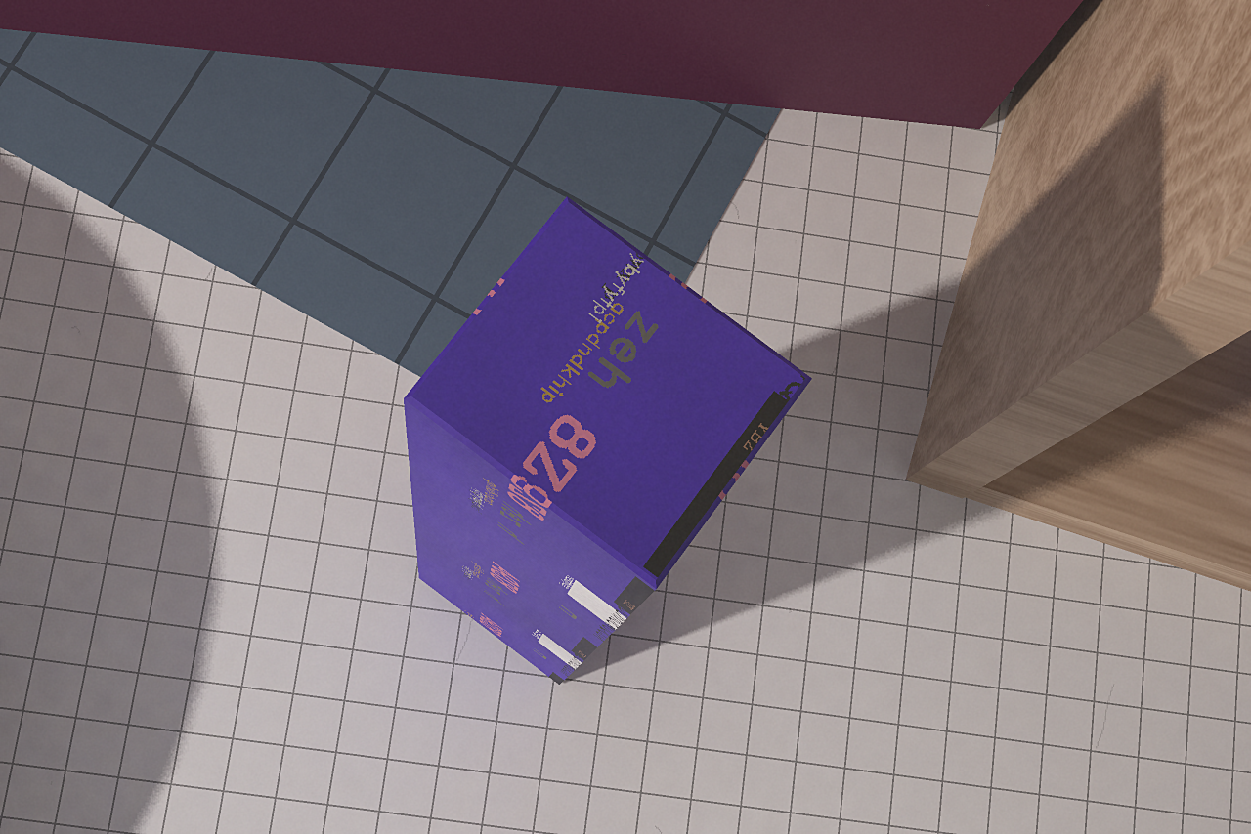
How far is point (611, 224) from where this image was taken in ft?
1.485

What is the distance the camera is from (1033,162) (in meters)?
0.419

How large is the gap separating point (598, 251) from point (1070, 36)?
0.726 ft

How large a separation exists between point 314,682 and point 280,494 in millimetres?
47

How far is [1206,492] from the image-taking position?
438 millimetres

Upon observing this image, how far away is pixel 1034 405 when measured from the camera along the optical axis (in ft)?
1.178

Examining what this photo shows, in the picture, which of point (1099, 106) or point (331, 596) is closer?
point (1099, 106)

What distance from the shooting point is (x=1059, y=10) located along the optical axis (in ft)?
1.310

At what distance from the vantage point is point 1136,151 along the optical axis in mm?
333

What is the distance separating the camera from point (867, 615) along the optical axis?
43.8 centimetres

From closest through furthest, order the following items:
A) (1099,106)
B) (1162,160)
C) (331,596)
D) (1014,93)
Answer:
(1162,160) → (1099,106) → (331,596) → (1014,93)

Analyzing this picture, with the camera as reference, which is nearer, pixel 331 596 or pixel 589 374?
pixel 589 374

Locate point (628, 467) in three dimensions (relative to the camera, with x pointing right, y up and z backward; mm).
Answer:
(0, -7, -239)

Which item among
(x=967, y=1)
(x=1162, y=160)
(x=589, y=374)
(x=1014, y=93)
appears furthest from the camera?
(x=1014, y=93)

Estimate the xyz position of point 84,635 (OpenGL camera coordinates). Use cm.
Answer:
(-12.9, -5.2, -41.7)

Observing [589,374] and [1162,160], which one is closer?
[589,374]

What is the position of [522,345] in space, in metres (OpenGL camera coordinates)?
(-0.014, 0.010, -0.241)

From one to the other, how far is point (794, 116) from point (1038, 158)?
75 millimetres

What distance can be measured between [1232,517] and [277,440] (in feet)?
0.781

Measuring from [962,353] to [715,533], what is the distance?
7.5 cm

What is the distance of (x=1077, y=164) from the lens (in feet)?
1.231

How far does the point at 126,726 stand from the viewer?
1.357ft

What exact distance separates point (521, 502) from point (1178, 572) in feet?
0.842
